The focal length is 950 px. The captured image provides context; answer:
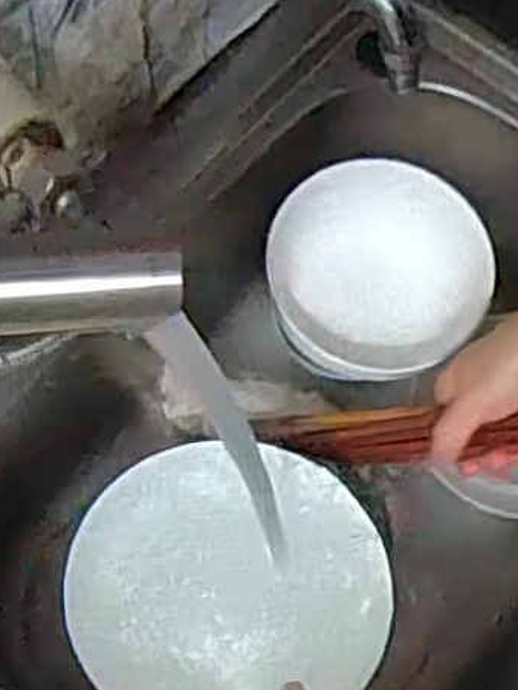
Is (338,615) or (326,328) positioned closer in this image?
(338,615)

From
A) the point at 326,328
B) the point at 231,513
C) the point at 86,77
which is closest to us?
the point at 86,77

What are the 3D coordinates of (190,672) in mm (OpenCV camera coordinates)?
(-39, 186, 519)

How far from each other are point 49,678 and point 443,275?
14.19 inches

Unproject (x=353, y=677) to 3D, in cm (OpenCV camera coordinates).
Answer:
(5.5, 19.0, 52.6)

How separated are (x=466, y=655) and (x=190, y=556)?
20.7 cm

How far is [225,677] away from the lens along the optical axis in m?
0.521

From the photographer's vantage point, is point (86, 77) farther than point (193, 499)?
No

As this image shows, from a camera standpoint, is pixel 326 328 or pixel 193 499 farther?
pixel 326 328

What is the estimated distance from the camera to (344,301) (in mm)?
628

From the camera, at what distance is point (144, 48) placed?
54.3cm

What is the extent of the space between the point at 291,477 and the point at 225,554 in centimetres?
6.6

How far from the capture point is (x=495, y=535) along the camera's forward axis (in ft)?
2.136

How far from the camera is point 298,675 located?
1.725 feet

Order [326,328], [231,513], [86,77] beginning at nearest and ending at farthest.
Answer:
[86,77] < [231,513] < [326,328]

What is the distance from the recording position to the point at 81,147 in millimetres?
552

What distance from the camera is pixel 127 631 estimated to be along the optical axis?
525 mm

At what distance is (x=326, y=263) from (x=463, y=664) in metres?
0.278

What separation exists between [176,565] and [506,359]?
0.218 m

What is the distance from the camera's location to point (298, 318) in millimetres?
628

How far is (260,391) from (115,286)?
40.2 cm

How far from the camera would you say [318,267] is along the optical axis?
62.2cm

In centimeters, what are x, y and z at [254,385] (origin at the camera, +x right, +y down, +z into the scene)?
(-0.4, 2.9, 66.2)
